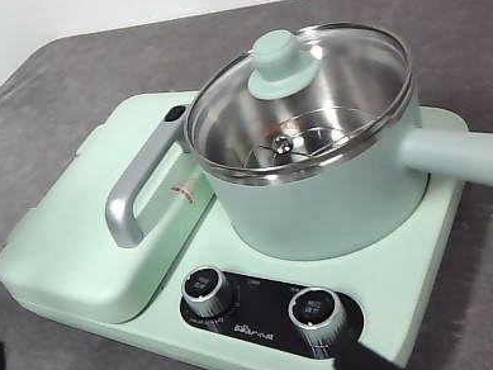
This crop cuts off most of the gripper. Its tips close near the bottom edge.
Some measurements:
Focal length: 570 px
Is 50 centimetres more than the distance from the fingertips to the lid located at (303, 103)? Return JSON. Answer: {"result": true}
